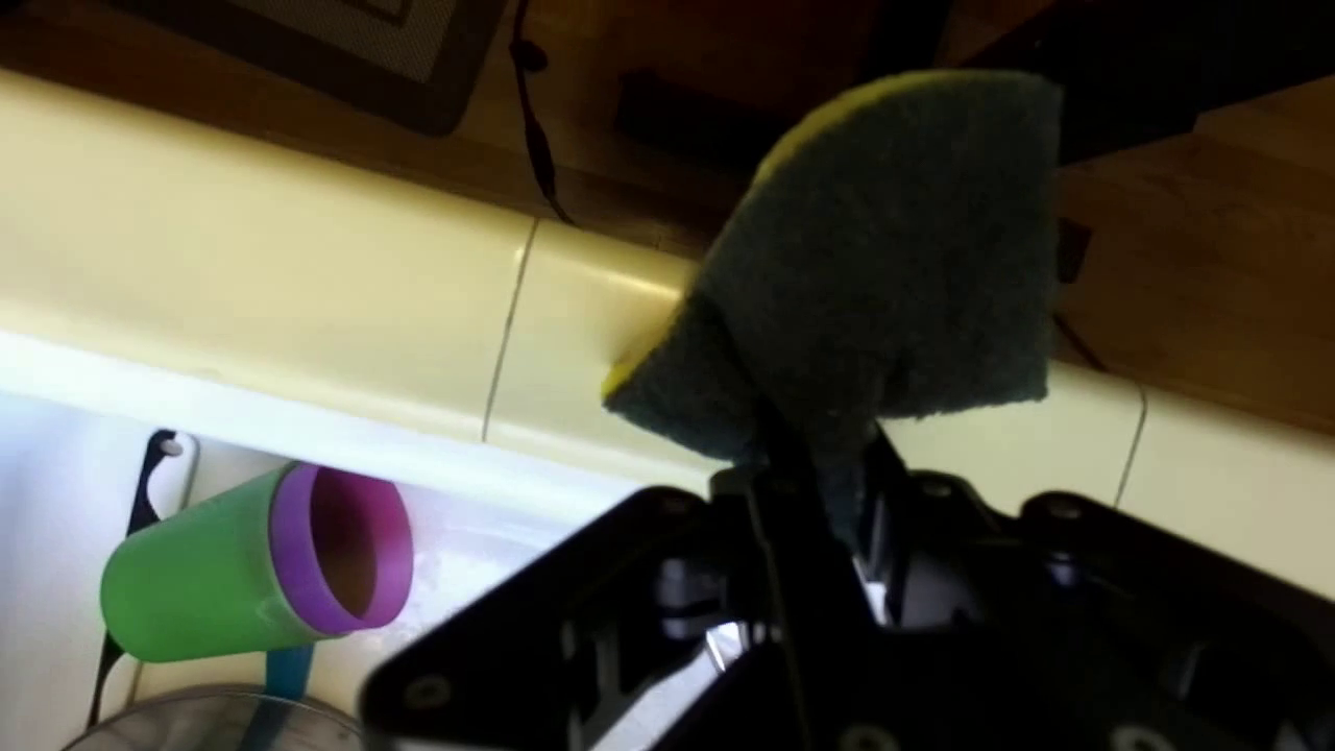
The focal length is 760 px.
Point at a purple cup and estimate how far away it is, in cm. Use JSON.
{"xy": [388, 542], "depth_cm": 35.3}
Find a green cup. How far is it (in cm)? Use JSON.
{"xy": [198, 575], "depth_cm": 29.7}
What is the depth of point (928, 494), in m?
0.125
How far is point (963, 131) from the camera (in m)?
0.114
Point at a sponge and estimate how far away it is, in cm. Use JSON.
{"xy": [898, 240], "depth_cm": 12.4}
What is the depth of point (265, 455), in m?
0.348
